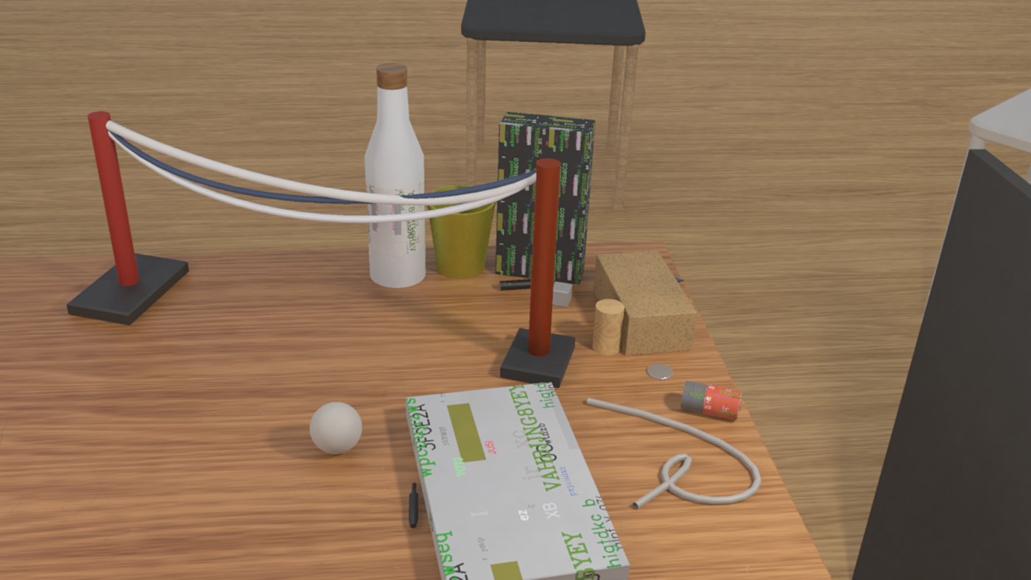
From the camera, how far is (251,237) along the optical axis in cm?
247.3

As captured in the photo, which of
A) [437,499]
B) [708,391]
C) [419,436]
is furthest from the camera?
[708,391]

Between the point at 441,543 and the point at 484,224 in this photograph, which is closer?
the point at 441,543

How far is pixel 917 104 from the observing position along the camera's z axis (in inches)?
134.66

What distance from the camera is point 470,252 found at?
110.1cm

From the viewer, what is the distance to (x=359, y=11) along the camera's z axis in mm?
4151

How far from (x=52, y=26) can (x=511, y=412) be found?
358.9 centimetres

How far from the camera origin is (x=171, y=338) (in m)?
1.005

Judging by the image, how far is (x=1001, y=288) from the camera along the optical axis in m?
1.154

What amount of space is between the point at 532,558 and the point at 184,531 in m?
0.265

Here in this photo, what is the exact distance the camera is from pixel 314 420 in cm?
84.8

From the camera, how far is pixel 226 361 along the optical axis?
975 millimetres

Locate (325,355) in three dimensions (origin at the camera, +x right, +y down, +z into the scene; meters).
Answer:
(-0.181, 0.062, 0.989)

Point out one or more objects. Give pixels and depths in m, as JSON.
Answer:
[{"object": "cylinder", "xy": [607, 327], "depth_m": 0.987}, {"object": "plug", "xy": [413, 507], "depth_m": 0.801}]

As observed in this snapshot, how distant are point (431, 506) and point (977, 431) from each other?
2.424ft

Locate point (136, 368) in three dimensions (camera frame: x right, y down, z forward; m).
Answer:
(-0.351, 0.073, 0.960)

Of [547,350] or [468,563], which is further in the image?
[547,350]

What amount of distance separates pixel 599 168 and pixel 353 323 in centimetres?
192.5
